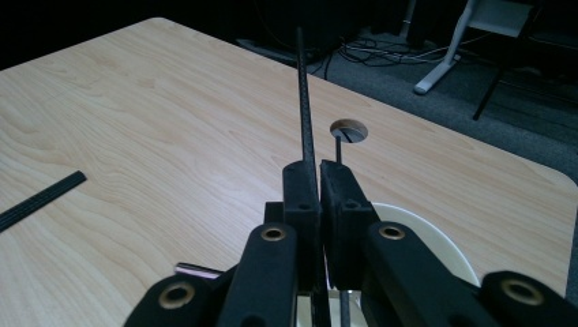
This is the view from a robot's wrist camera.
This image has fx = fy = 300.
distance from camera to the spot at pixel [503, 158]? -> 0.356 m or so.
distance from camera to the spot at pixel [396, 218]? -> 0.223 m or so.
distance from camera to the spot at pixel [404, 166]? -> 0.348 m or so.
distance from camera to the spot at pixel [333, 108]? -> 0.426 m or so.
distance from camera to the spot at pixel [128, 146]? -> 0.374 m or so.
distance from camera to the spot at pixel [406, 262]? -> 0.060 m or so.
